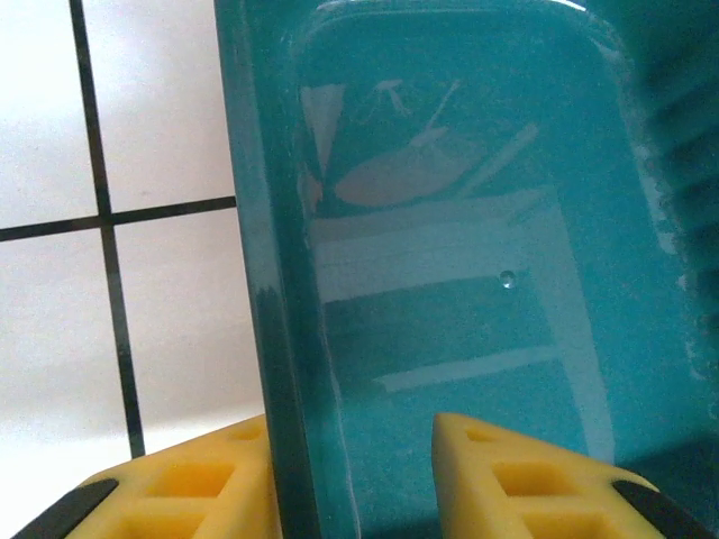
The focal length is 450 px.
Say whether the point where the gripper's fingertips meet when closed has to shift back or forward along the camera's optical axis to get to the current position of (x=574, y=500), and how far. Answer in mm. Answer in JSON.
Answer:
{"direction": "back", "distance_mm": 34}

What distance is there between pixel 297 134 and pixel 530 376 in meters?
0.108

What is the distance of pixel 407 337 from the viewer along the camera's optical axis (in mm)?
136

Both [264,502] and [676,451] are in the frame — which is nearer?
[264,502]

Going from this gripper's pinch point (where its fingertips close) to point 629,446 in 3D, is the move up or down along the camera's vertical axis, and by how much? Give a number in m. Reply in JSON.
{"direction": "down", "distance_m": 0.022}

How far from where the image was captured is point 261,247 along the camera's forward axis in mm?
69

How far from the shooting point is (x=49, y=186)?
134mm

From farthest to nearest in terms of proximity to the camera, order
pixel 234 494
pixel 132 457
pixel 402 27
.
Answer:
1. pixel 402 27
2. pixel 132 457
3. pixel 234 494

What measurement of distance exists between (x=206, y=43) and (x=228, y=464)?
139 millimetres

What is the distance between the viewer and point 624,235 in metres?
0.154

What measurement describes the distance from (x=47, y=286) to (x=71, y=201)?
1.05 inches

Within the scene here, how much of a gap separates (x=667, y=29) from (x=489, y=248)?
0.358 feet

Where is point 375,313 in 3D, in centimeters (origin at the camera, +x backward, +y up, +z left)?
(-13.7, -1.3, -0.6)

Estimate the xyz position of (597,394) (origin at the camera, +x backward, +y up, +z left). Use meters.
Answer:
(-0.142, -0.039, -0.077)

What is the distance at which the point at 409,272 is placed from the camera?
0.456ft

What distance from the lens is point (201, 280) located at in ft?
0.448

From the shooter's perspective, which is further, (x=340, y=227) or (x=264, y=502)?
(x=340, y=227)

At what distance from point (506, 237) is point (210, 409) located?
0.349 feet

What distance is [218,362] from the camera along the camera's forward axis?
133 millimetres

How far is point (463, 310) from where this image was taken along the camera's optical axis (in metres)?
0.138

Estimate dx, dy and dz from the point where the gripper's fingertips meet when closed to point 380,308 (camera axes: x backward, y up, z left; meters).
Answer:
(-0.043, 0.023, -0.006)

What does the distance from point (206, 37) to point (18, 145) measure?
6.8cm

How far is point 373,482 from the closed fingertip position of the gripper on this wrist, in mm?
48

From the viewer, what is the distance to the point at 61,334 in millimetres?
127

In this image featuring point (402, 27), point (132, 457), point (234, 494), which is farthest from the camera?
point (402, 27)

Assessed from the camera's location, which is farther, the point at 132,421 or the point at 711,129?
the point at 711,129

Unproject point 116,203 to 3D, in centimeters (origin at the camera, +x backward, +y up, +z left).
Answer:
(-13.6, 2.1, 7.4)
